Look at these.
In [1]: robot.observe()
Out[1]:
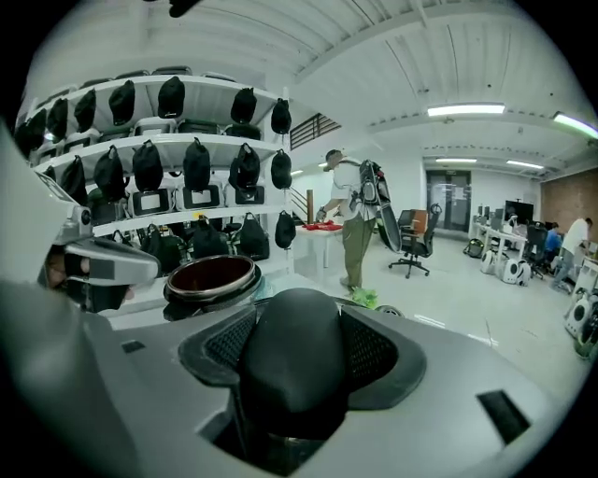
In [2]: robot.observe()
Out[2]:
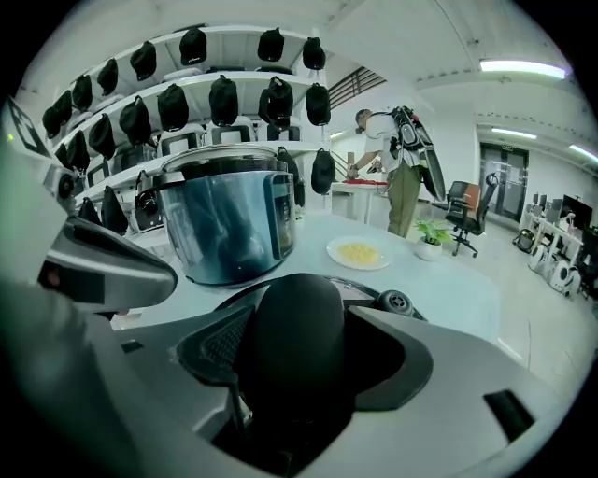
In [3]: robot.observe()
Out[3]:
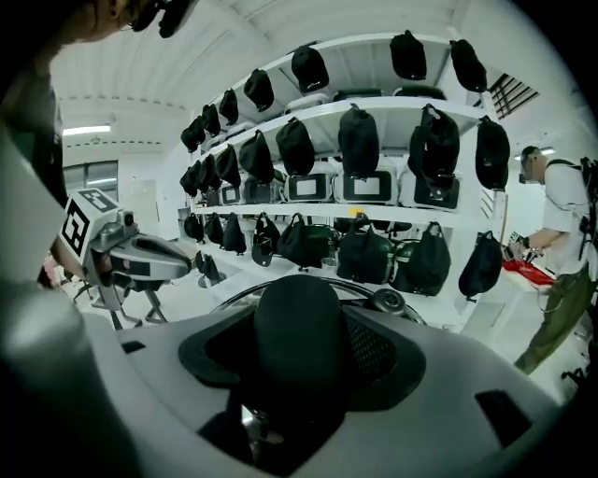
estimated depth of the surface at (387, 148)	31.2 inches
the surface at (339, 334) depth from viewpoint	3.4 inches
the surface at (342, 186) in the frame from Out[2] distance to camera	50.7 inches
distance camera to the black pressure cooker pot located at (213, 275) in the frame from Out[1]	15.5 inches
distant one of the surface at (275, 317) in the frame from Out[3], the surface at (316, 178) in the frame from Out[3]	the surface at (316, 178) in the frame from Out[3]
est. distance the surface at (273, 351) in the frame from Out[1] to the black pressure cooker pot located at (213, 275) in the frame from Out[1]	15.9 inches
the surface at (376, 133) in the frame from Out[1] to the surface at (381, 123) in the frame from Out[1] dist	9.5 inches
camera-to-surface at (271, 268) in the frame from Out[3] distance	33.7 inches
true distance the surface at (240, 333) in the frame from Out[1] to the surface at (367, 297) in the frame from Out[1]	17.6 inches
